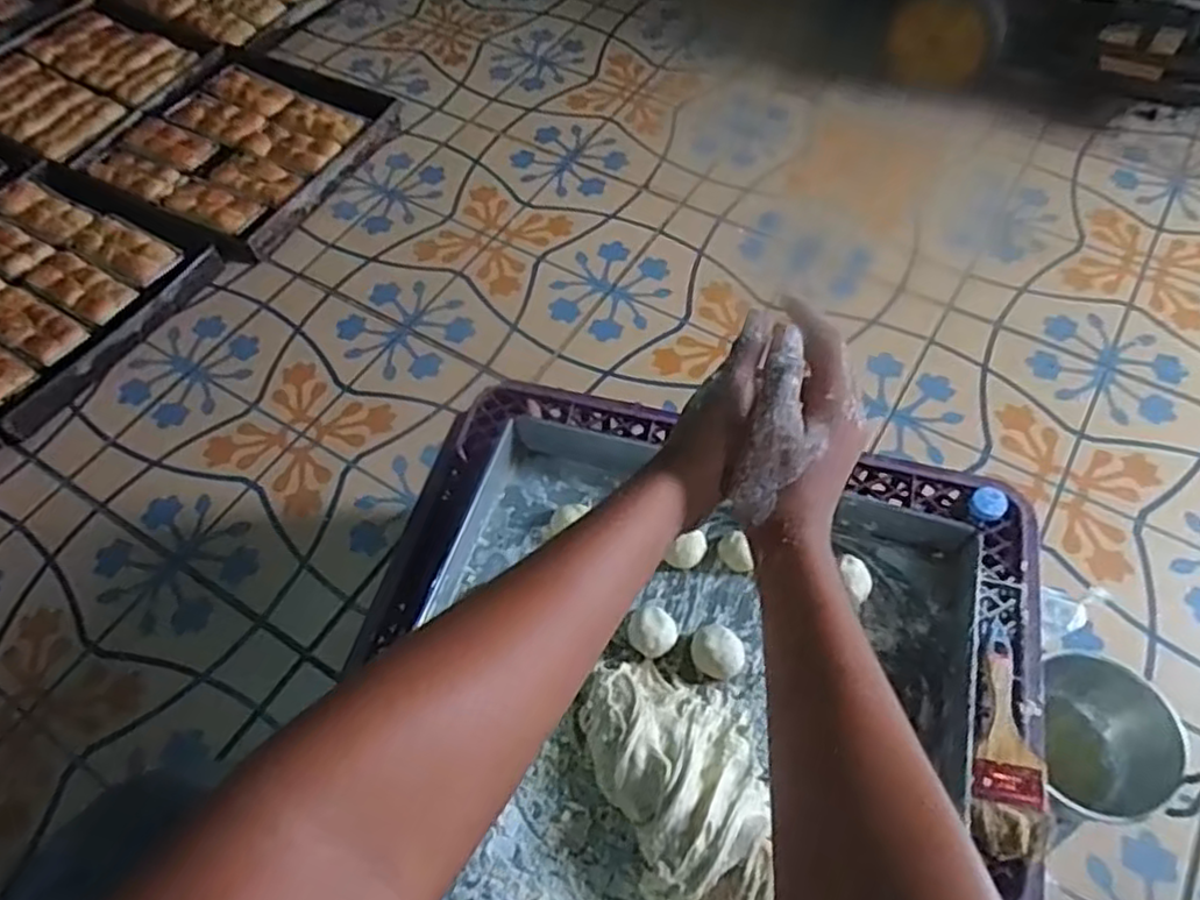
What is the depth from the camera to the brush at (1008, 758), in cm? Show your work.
Edge pixels: (1001, 625), (1001, 864)
Real size across the view ~ 19.8 cm
Apparent size = 864 - 625 = 239 px
Focal length ~ 770 px
Distance = focal length * real size / apparent size = 770 * 19.8 / 239 = 63.8 cm
